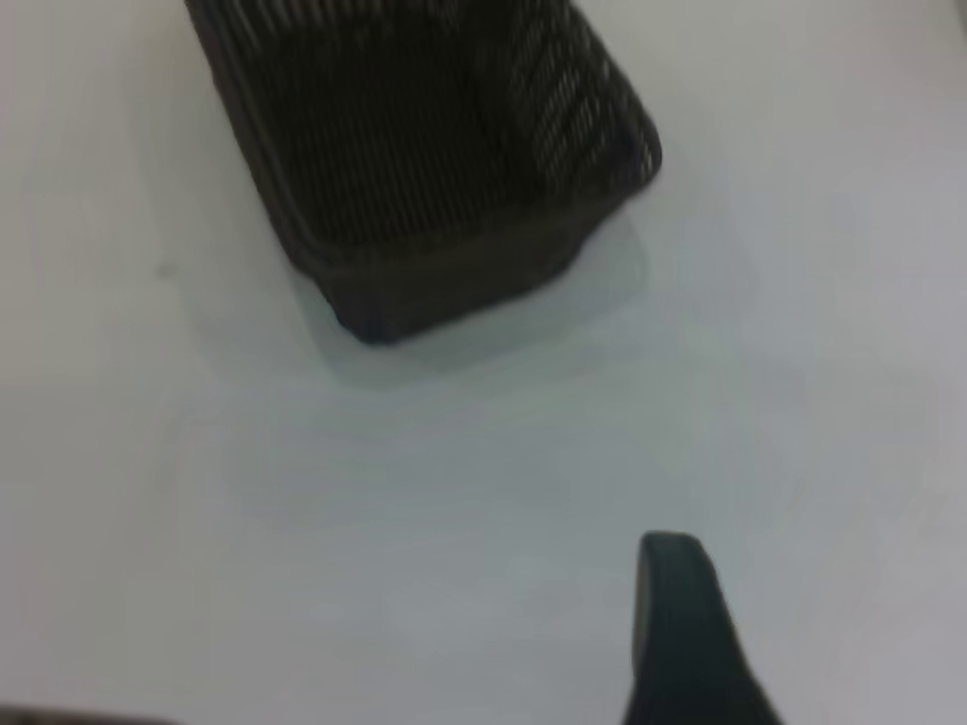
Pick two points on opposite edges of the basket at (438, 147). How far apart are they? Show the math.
True size ≈ 19.7 cm
Opposite edges: (257, 183), (604, 53)
Apparent size = √((604 − 257)² + (183 − 53)²) = 371 px
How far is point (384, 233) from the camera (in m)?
0.543
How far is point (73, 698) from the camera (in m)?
0.419
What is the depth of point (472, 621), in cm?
43.7
